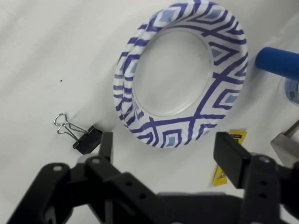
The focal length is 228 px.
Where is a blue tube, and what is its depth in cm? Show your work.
Location: (285, 63)
Edge pixels: (283, 76), (289, 51)
Size in pixels = √((289 − 283)² + (76 − 51)²) = 26 px
True size ≈ 3.0 cm
Distance = focal length × true size ÷ size in pixels = 228 × 3.0 ÷ 26 = 26.3 cm
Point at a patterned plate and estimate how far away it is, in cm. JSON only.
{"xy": [175, 73], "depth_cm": 26.6}
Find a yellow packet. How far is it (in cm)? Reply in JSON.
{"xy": [220, 179], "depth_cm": 39.9}
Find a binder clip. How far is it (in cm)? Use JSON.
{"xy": [88, 140], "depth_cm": 25.7}
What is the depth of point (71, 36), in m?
0.212
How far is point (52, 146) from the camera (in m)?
0.257
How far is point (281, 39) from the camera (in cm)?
30.1
